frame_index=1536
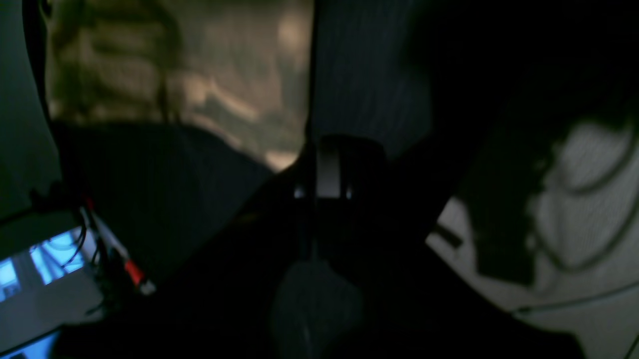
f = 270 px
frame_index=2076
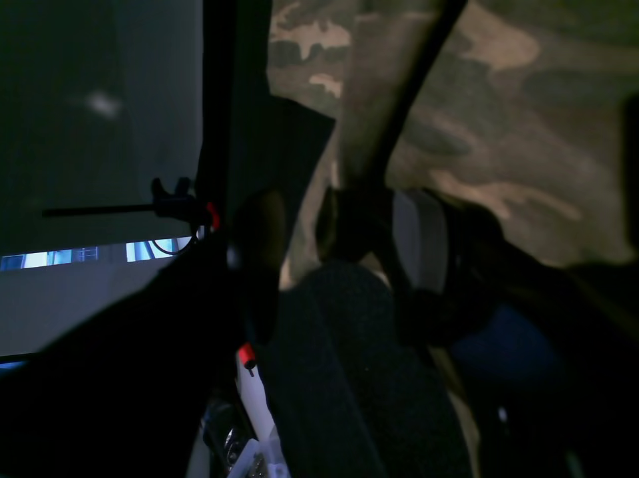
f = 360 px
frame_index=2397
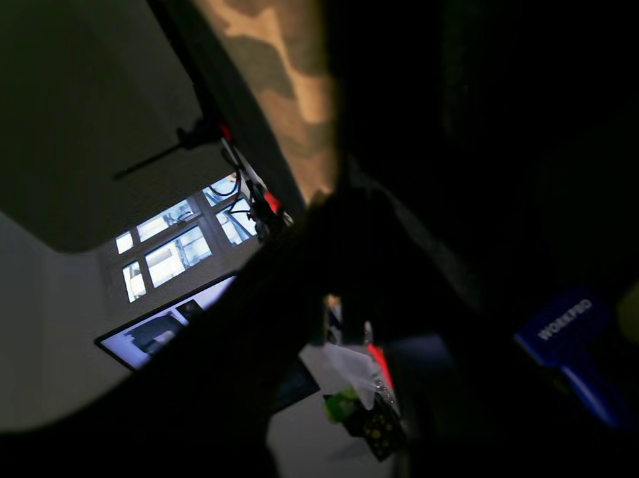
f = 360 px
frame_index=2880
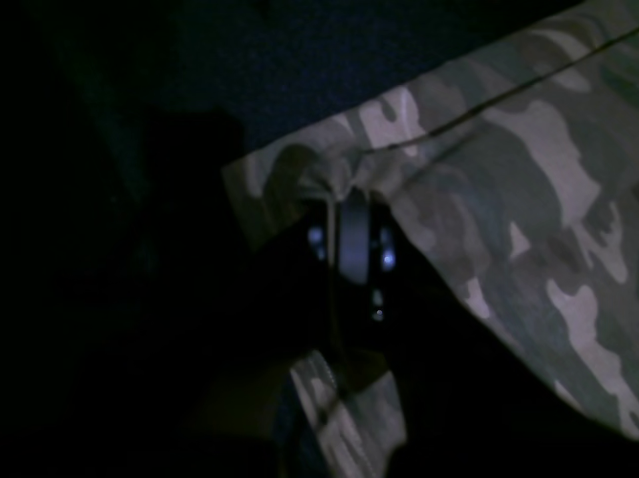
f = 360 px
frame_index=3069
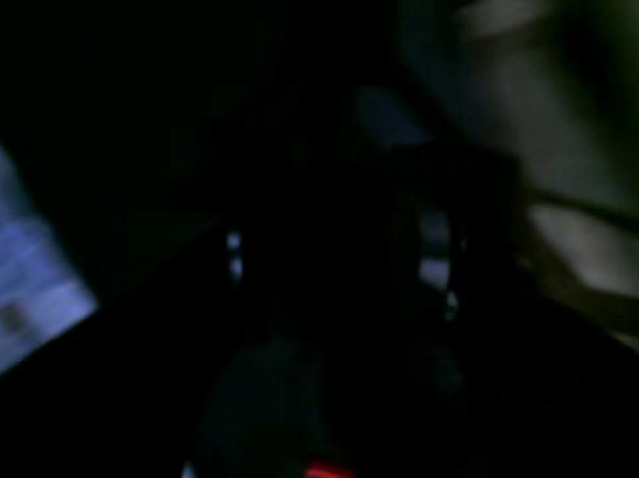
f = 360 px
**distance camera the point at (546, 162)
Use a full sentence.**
The photo places the point at (546, 162) at a depth of 9.9 centimetres.

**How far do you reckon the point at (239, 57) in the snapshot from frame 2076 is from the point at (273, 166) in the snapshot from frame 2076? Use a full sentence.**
From the point at (239, 57) in the snapshot from frame 2076 to the point at (273, 166) in the snapshot from frame 2076 it is 13.6 centimetres.

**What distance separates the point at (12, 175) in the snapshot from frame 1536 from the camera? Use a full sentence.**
The distance from the camera to the point at (12, 175) in the snapshot from frame 1536 comes out to 55.6 centimetres.

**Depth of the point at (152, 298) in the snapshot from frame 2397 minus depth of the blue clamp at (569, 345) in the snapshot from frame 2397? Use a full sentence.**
The depth offset of the point at (152, 298) in the snapshot from frame 2397 relative to the blue clamp at (569, 345) in the snapshot from frame 2397 is 221.7 centimetres.

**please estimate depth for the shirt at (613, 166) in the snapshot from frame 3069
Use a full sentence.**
The depth at the shirt at (613, 166) in the snapshot from frame 3069 is 9.2 centimetres.

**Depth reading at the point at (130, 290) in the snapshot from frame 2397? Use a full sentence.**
In camera coordinates, the point at (130, 290) in the snapshot from frame 2397 has a depth of 255.0 centimetres.

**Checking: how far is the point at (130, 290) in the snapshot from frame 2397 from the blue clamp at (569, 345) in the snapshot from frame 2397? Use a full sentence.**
The actual distance between the point at (130, 290) in the snapshot from frame 2397 and the blue clamp at (569, 345) in the snapshot from frame 2397 is close to 275.8 centimetres.

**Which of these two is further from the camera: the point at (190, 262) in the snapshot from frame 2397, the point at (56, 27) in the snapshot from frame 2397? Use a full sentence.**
Checking the point at (190, 262) in the snapshot from frame 2397 against the point at (56, 27) in the snapshot from frame 2397, the farther from the camera turns out to be the point at (190, 262) in the snapshot from frame 2397.

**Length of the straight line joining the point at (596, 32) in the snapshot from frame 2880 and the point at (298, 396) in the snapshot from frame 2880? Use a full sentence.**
Measured in 3D, the distance from the point at (596, 32) in the snapshot from frame 2880 to the point at (298, 396) in the snapshot from frame 2880 is 21.8 centimetres.

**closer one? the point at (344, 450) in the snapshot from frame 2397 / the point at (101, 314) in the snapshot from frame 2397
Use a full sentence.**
Checking the point at (344, 450) in the snapshot from frame 2397 against the point at (101, 314) in the snapshot from frame 2397, the one with less depth is the point at (344, 450) in the snapshot from frame 2397.

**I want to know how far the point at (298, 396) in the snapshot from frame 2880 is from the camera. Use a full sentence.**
From where the picture was taken, the point at (298, 396) in the snapshot from frame 2880 is about 16.9 centimetres away.

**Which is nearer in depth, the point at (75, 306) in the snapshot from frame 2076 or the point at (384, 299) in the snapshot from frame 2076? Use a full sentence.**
Weighing the point at (75, 306) in the snapshot from frame 2076 against the point at (384, 299) in the snapshot from frame 2076 for camera distance, the nearer is the point at (384, 299) in the snapshot from frame 2076.

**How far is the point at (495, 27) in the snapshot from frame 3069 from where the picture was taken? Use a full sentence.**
The point at (495, 27) in the snapshot from frame 3069 is at a depth of 9.4 centimetres.

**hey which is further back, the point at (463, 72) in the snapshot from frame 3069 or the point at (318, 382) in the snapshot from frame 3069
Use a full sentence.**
Of the point at (463, 72) in the snapshot from frame 3069 and the point at (318, 382) in the snapshot from frame 3069, the one sitting further away is the point at (318, 382) in the snapshot from frame 3069.

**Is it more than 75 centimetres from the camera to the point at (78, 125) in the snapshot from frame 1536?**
No

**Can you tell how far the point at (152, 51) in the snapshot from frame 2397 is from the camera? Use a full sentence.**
The photo places the point at (152, 51) in the snapshot from frame 2397 at a depth of 69.0 centimetres.

